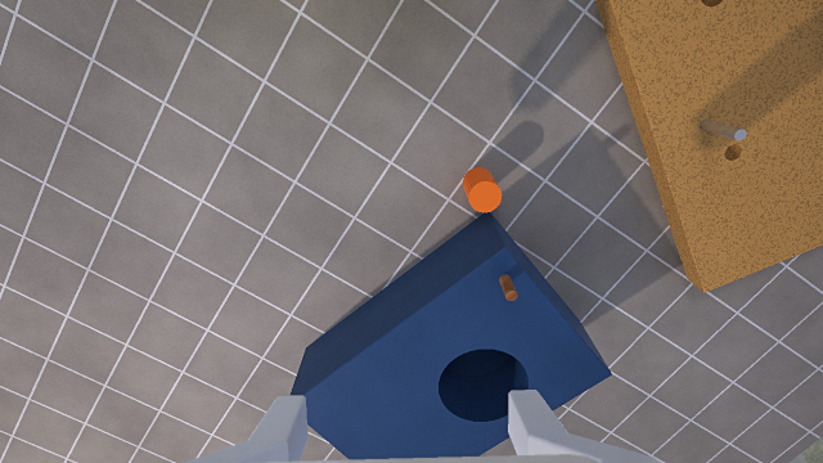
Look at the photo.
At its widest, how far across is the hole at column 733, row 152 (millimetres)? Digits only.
7

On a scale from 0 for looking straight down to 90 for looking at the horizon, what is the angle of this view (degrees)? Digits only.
22

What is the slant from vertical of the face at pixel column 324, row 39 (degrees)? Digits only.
90

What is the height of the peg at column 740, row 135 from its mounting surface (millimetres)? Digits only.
24

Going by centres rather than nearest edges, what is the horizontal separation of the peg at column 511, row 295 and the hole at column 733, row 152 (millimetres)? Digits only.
114

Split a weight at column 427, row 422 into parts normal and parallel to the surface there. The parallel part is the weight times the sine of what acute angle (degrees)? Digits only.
0

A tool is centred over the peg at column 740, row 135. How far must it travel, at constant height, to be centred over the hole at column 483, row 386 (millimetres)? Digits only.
149

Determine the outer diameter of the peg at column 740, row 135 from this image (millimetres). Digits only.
4

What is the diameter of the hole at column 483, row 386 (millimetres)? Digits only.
42

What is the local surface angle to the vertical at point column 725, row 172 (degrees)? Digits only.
90

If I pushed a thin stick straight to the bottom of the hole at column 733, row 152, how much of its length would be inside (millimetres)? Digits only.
4

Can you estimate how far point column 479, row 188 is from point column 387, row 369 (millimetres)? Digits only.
92

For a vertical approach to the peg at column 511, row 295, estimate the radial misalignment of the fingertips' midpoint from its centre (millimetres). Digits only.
46

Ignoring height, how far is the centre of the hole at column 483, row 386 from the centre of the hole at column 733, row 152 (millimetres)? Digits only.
151

